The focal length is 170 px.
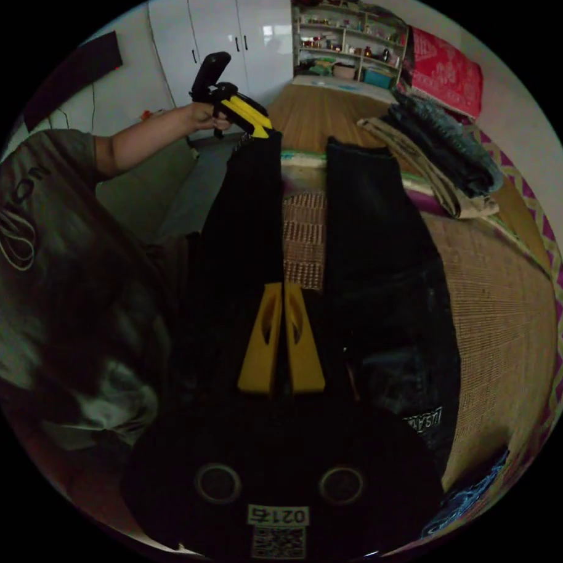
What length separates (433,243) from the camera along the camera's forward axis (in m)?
0.265

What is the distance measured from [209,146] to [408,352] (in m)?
2.942

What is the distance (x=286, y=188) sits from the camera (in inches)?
12.88

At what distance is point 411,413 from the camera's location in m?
0.167

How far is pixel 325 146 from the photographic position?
374mm

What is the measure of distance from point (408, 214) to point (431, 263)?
0.110m

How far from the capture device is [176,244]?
0.437m

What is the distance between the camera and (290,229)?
28.7 centimetres

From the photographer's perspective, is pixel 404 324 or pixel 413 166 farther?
pixel 413 166

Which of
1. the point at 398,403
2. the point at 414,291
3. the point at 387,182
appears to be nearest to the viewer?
the point at 398,403

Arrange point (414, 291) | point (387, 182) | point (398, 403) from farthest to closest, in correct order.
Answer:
point (387, 182) → point (414, 291) → point (398, 403)

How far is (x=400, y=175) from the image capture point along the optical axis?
0.330 meters

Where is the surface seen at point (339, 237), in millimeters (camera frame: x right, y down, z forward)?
(94, -71, 269)

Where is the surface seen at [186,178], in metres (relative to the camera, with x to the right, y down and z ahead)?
(-1.133, -1.225, 1.706)

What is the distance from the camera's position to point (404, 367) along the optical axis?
19.0 cm

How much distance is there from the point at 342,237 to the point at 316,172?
18.9 cm

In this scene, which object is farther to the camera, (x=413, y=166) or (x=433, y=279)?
(x=413, y=166)

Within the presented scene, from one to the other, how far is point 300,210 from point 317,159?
7.01 inches

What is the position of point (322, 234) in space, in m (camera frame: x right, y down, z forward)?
(0.068, -0.077, 0.281)

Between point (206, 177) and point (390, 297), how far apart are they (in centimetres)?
211.7

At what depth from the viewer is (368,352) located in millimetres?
199

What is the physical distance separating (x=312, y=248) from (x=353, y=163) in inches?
10.33

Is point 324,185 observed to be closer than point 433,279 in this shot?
No
